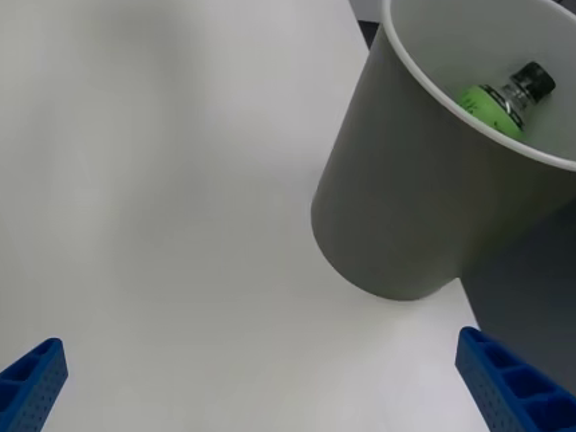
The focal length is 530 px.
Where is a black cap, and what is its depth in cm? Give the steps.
Pixel: (533, 79)
Endpoints: (522, 69), (547, 93)
Apparent size = √((547 − 522)² + (93 − 69)²) = 35 px
Real size ≈ 2.8 cm
Depth = focal length × real size ÷ apparent size = 530 × 2.8 ÷ 35 = 42.4 cm
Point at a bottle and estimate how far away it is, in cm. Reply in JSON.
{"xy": [509, 106], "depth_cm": 42.7}
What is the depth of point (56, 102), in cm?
53.1
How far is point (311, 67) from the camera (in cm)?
67.1
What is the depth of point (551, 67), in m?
0.44
